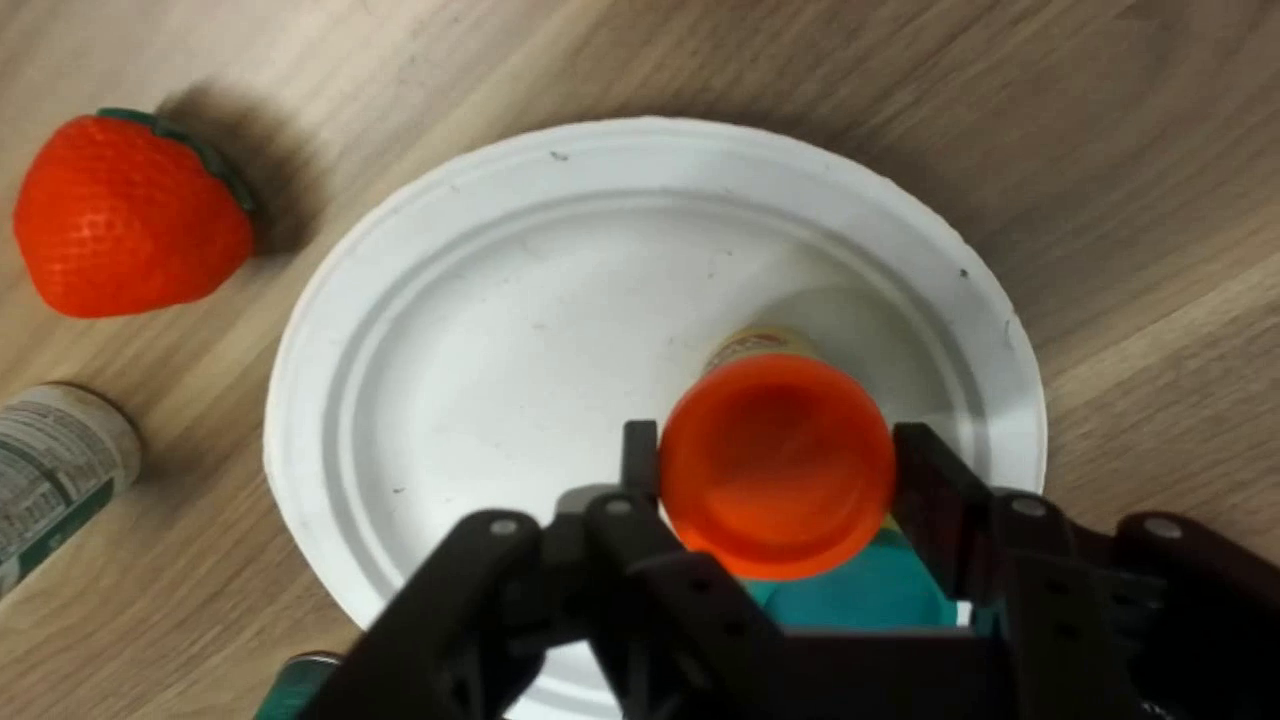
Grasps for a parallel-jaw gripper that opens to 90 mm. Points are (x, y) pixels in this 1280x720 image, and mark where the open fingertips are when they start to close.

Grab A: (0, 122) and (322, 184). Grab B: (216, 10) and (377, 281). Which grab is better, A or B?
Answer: A

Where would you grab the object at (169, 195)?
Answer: [[76, 63], [253, 318]]

